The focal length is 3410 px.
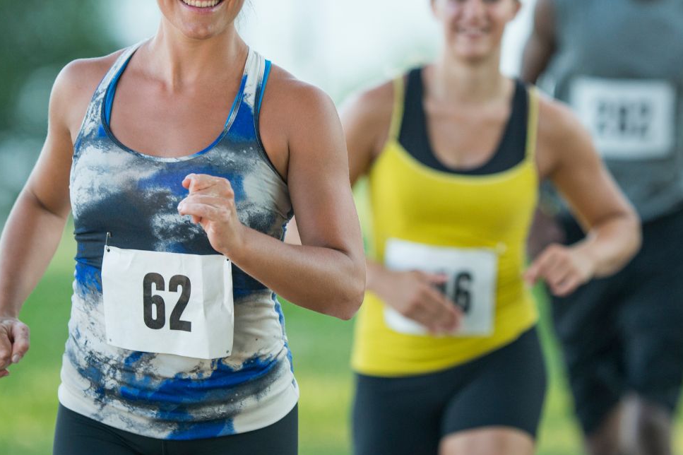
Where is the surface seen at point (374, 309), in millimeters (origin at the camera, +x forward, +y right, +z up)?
(10148, 99, -243)

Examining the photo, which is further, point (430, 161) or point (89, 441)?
point (430, 161)

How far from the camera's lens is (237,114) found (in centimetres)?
681

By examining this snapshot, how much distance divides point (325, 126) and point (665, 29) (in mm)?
6306

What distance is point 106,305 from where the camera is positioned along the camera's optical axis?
6863 mm

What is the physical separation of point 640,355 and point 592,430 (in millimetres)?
1154

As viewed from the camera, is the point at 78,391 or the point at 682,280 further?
the point at 682,280

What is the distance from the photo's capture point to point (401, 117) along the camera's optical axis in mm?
10048

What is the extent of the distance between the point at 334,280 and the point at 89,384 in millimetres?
614

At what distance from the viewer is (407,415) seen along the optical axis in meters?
9.89

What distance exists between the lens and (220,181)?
629 cm

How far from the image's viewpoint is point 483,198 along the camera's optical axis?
981 centimetres

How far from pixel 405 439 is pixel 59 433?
2.99 meters

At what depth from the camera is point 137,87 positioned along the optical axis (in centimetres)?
701

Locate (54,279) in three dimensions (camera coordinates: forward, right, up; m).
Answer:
(30.10, -2.53, -0.46)

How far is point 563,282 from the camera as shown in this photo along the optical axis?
9.48 metres

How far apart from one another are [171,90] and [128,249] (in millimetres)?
360

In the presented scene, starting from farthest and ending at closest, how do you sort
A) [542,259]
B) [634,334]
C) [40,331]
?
[40,331] > [634,334] > [542,259]

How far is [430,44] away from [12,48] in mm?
23196

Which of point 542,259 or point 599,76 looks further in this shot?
point 599,76

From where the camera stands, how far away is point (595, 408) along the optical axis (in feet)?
45.5

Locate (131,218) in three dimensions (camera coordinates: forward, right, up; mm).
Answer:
(6776, -416, 17)

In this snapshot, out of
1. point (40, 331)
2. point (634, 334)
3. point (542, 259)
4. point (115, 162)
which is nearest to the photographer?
point (115, 162)
